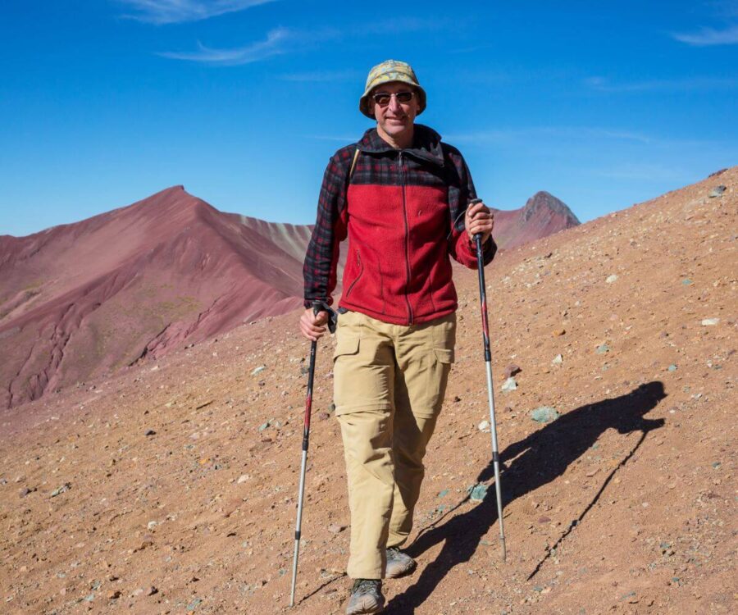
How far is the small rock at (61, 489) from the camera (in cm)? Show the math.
Endpoints: (50, 496), (71, 484)
Physical size ~ 25.7 cm
Apparent size = sqrt((71 - 50)**2 + (496 - 484)**2) = 24 px
Focal length ~ 720 px
Depth = focal length * physical size / apparent size = 720 * 25.7 / 24 = 771.0 cm
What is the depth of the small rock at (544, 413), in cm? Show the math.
Endpoints: (530, 414), (559, 414)
Physical size ~ 21.3 cm
Apparent size = 559 - 530 = 29 px
Depth = focal length * physical size / apparent size = 720 * 21.3 / 29 = 528.8 cm
